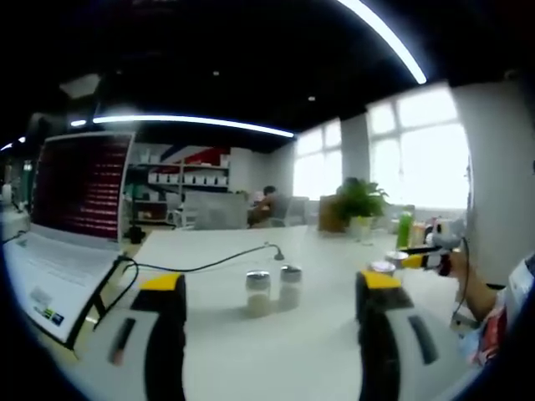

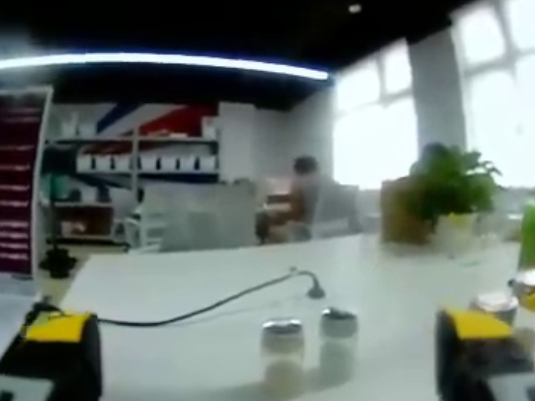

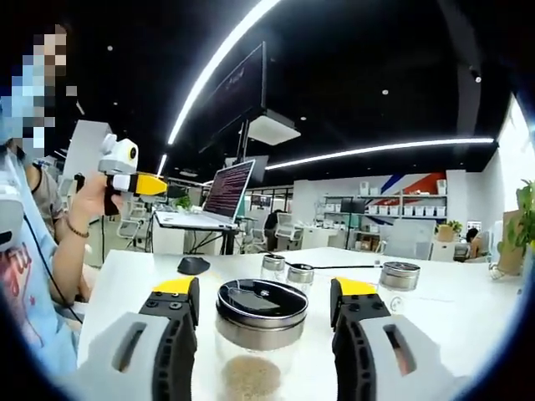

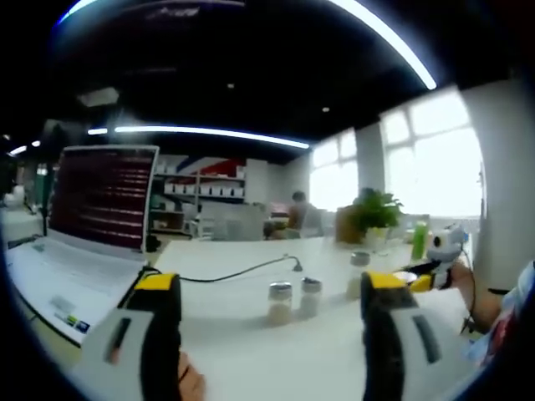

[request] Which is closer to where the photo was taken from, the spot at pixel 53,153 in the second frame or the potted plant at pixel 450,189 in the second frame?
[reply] the potted plant at pixel 450,189 in the second frame
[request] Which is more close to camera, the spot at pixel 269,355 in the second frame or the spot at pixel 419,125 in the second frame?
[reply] the spot at pixel 269,355 in the second frame
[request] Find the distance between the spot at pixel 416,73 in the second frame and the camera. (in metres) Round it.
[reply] 2.8 m
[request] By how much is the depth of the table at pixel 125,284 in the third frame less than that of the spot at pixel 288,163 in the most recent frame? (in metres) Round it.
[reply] 5.4 m
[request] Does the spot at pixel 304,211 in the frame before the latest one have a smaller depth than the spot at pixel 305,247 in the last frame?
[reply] no
